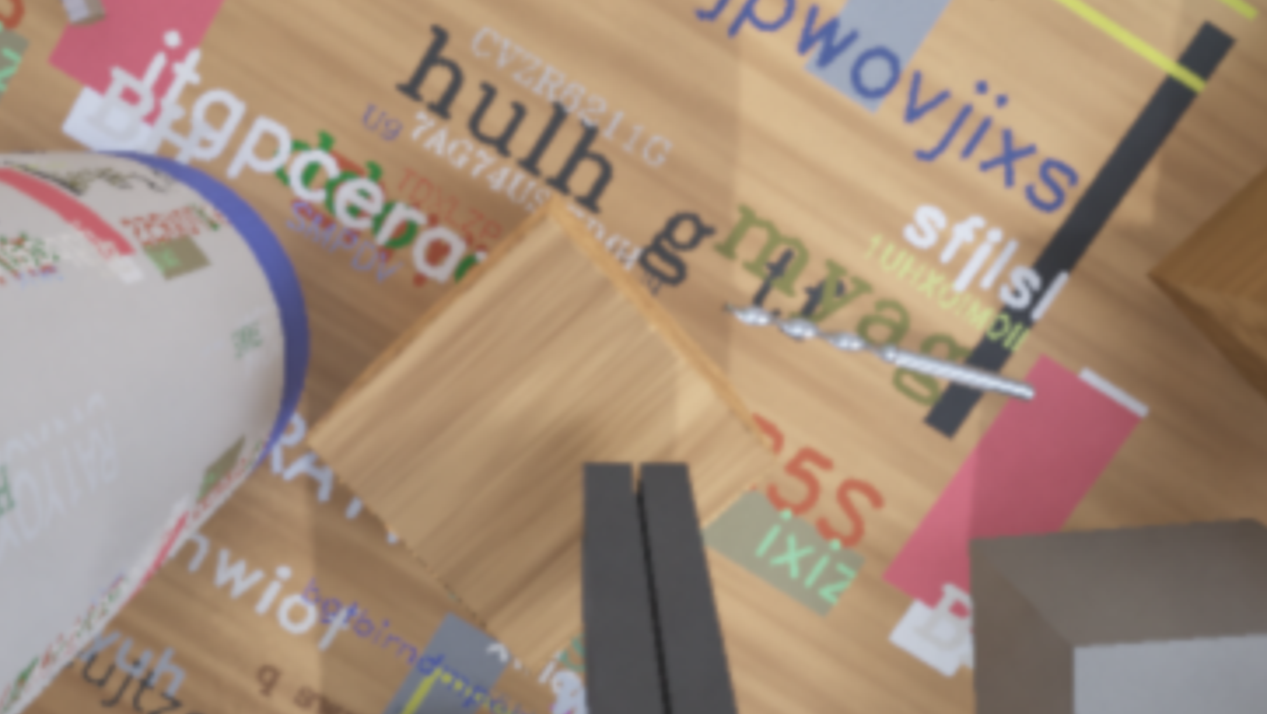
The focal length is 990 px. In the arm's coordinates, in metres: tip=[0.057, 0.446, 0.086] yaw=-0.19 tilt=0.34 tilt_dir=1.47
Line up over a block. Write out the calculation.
Block: at (526, 425)
Where the gripper would land: (627, 494)
Error right in the picture ≈ -0.013 m
Error up in the picture ≈ 0.009 m
Picture right, in the arm's axes = (cos(yaw), sin(yaw)) = (cos(-0.19), sin(-0.19)) = (0.982, -0.189)
Picture up, in the arm's axes = (-sin(yaw), cos(yaw)) = (0.189, 0.982)
Move = error right × picture right + error up × picture up = -0.013 × (0.982, -0.189) + 0.009 × (0.189, 0.982) = (-0.011, 0.011) m
Target = tip + move = (0.057, 0.446) + (-0.011, 0.011) = (0.046, 0.457) m
Length of the move = √((-0.011)² + 0.011²) = 0.016 m
Lined up to begin with (within 0.02 m)? 0.016 < 0.02, so yes
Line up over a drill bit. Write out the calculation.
Drill bit: at (890, 355)
Where the gripper would land: (627, 494)
Error right in the picture ≈ 0.046 m
Error up in the picture ≈ 0.009 m
Picture right, in the arm's axes = (cos(yaw), sin(yaw)) = (cos(-0.19), sin(-0.19)) = (0.982, -0.189)
Picture up, in the arm's axes = (-sin(yaw), cos(yaw)) = (0.189, 0.982)
Move = error right × picture right + error up × picture up = 0.046 × (0.982, -0.189) + 0.009 × (0.189, 0.982) = (0.047, 0.000) m
Target = tip + move = (0.057, 0.446) + (0.047, 0.000) = (0.104, 0.446) m
Length of the move = √(0.047² + 0.000²) = 0.047 m
Lined up to begin with (within 0.02 m)? 0.047 ≥ 0.02, so no
